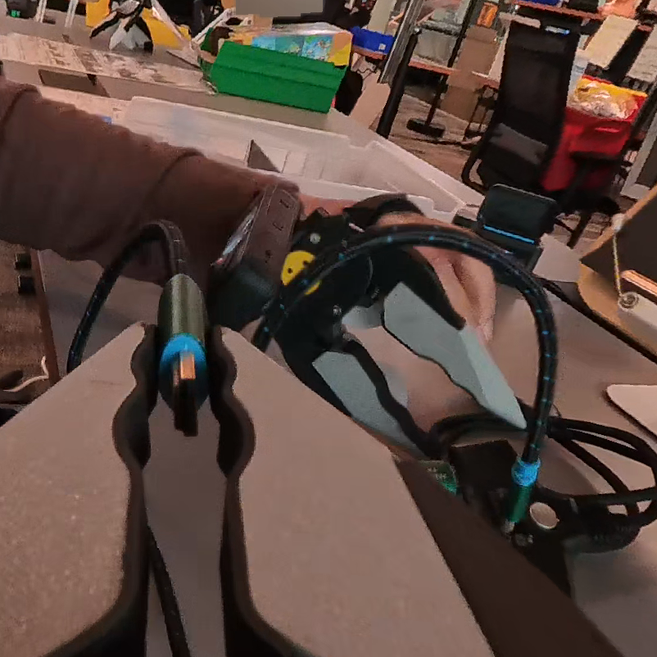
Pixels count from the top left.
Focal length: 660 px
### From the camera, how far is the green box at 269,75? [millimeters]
about 1468 millimeters

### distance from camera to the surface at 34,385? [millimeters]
about 1423 millimeters

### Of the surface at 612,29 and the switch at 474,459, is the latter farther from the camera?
no

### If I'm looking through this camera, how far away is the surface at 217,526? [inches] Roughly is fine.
about 13 inches

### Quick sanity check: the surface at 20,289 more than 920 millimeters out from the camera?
yes

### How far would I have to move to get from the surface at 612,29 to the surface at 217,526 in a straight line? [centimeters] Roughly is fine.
about 566 centimeters

